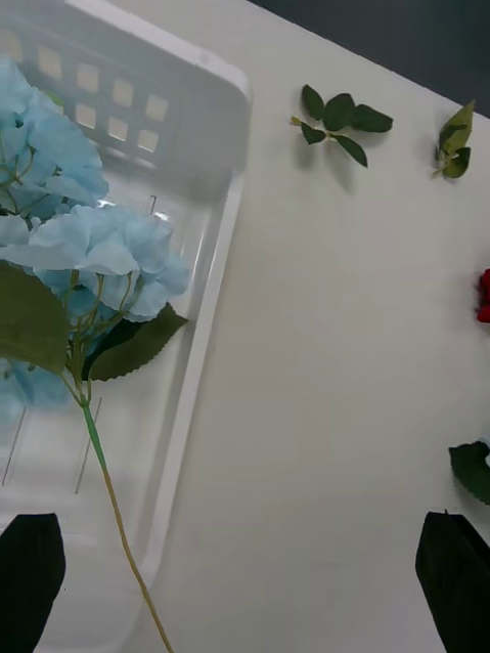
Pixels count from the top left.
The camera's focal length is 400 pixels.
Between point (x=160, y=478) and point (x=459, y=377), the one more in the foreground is point (x=160, y=478).
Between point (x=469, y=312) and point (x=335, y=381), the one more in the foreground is point (x=335, y=381).
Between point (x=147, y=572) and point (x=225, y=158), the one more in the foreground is point (x=147, y=572).
